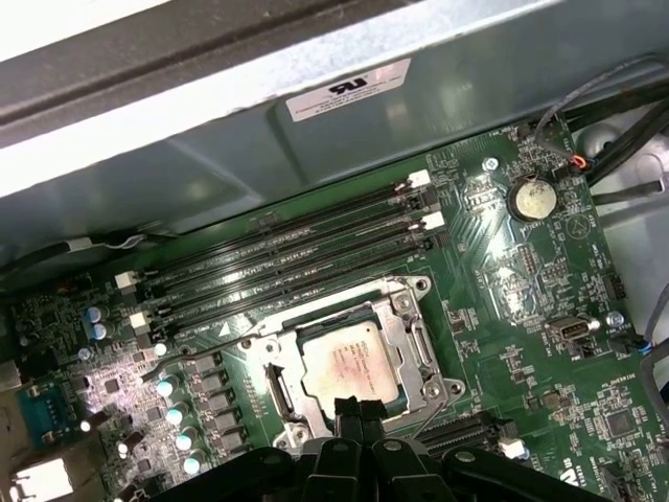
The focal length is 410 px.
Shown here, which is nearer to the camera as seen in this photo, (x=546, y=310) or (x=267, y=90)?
(x=267, y=90)

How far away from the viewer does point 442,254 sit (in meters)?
0.209

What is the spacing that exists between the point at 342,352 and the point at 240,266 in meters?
0.067

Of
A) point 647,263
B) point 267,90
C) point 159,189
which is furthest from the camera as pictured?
point 647,263

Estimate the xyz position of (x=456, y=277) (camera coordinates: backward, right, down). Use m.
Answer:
(-0.209, 0.062, 0.011)

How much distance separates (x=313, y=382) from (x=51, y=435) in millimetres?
135

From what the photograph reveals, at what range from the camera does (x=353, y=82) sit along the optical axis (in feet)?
0.314

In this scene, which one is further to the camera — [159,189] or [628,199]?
[628,199]

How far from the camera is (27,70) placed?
6.1 cm

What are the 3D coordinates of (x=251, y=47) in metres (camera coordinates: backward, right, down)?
(-0.061, -0.012, -0.031)

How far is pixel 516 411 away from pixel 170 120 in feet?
0.700

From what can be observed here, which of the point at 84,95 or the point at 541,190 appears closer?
the point at 84,95

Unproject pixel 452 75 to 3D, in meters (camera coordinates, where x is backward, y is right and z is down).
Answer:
(-0.113, 0.032, -0.050)

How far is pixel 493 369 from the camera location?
21.0cm

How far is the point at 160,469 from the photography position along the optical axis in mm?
214

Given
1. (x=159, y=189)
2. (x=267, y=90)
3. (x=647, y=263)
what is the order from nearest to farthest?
1. (x=267, y=90)
2. (x=159, y=189)
3. (x=647, y=263)

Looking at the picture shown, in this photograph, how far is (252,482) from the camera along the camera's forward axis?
92 millimetres

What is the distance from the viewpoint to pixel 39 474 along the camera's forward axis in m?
0.185

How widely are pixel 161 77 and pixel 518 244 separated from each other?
190 mm

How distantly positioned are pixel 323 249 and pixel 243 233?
4.2cm

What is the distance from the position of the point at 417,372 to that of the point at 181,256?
0.132 m

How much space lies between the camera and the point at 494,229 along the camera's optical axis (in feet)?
0.684

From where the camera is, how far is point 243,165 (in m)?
0.133
